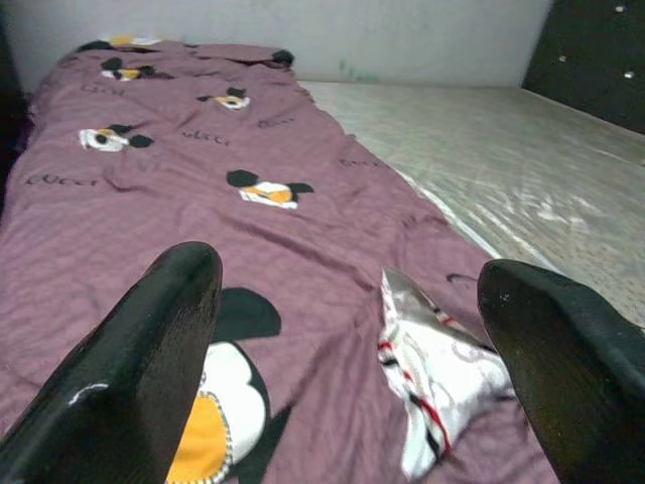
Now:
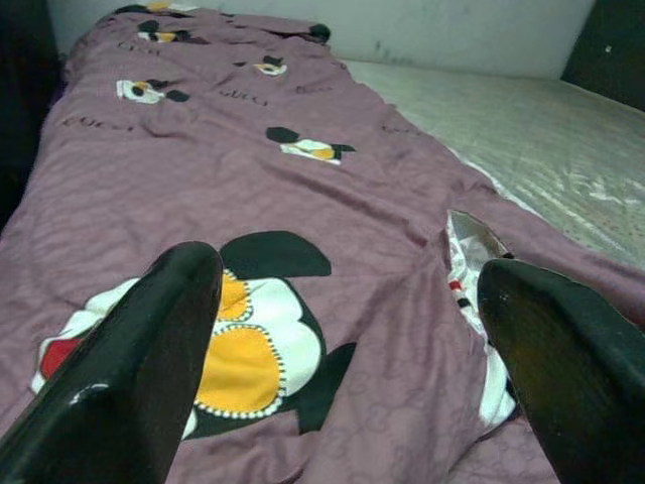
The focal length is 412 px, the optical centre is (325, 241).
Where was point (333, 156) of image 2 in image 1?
[290, 198]
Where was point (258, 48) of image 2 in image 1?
[222, 79]
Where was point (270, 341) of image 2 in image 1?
[220, 408]
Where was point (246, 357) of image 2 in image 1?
[196, 428]
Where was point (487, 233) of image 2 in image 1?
[417, 289]
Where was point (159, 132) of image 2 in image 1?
[122, 185]
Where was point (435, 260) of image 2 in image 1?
[370, 318]
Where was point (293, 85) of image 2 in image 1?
[256, 119]
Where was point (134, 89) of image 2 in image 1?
[97, 137]
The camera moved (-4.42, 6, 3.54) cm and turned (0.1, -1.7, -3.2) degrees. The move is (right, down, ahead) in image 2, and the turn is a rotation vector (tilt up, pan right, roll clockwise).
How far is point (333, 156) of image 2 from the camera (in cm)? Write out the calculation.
In image 1: (290, 198)
Lens distortion: small
Corrected for the turn = (290, 198) rotated by (-0.1, 1.7, 3.2) degrees = (305, 197)
Parallax in y = 197 − 156 = 41 px
Pixels from centre = 197 − 241 = -44 px
Depth = (focal length × move down − pixels from centre × move ahead) / parallax = (412 × 6 − (-44) × 3.54) / 41 = (2472 − (-155.76)) / 41 = 2627.76 / 41 = 64.1 cm
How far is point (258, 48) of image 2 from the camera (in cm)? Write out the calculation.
In image 1: (222, 79)
Lens distortion: small
Corrected for the turn = (222, 79) rotated by (-0.1, 1.7, 3.2) degrees = (244, 76)
Parallax in y = 76 − 48 = 28 px
Pixels from centre = 76 − 241 = -165 px
Depth = (focal length × move down − pixels from centre × move ahead) / parallax = (412 × 6 − (-165) × 3.54) / 28 = (2472 − (-584.1)) / 28 = 3056.1 / 28 = 109.1 cm
